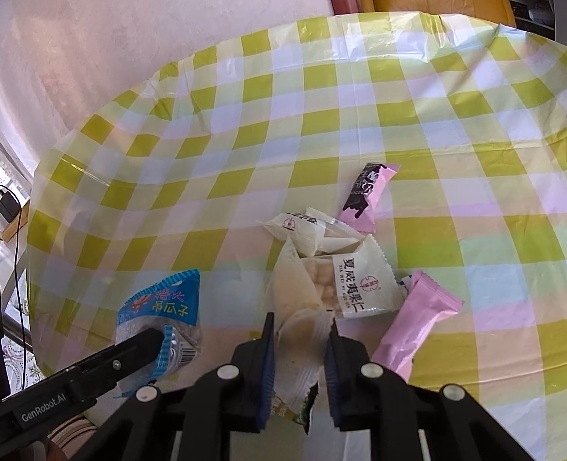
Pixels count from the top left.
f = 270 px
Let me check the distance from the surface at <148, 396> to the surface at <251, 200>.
265 mm
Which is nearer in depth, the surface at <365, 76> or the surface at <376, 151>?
the surface at <376, 151>
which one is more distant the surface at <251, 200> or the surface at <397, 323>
the surface at <251, 200>
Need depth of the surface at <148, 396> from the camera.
61 mm
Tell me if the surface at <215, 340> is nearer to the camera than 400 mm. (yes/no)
yes
